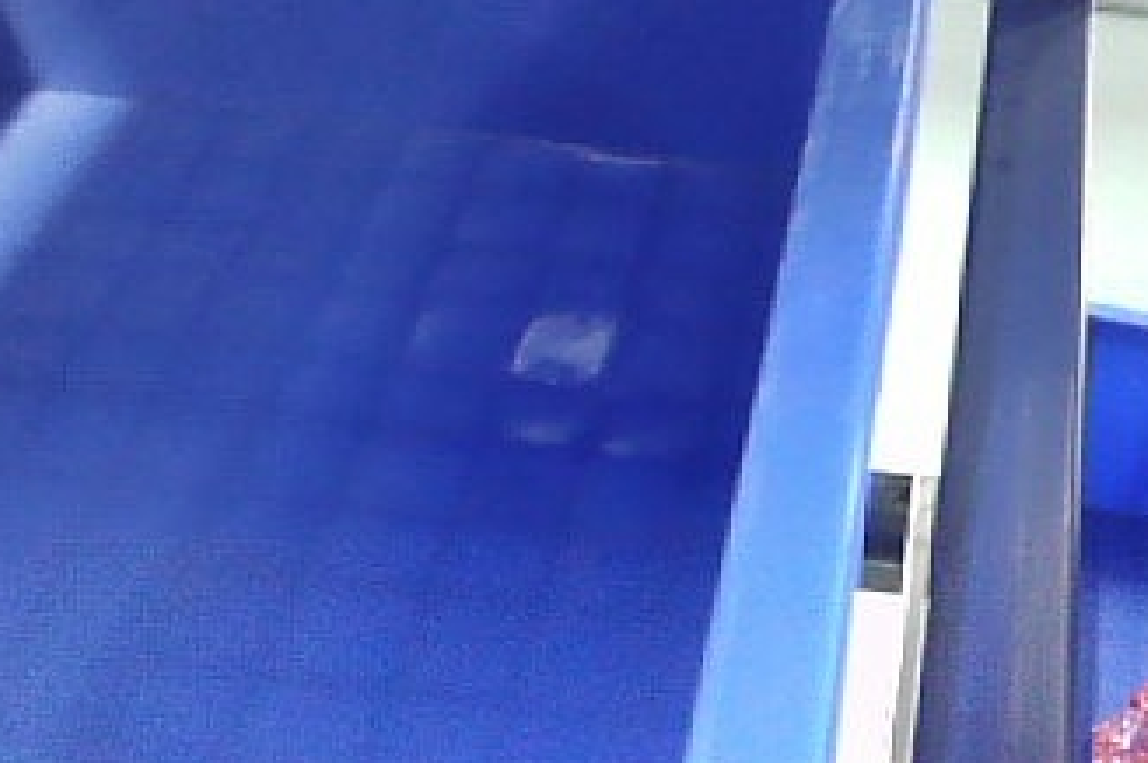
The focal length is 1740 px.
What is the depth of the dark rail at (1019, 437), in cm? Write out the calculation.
True span ≈ 3.9 cm
Edges: (945, 436), (1078, 439)
Span in the image = √((1078 - 945)² + (439 - 436)²) = 133 px
Distance = focal length · true span / span in the image = 1740 · 3.9 / 133 = 51.0 cm
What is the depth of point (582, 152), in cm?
60.0
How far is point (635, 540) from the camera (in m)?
0.48
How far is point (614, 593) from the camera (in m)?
0.47
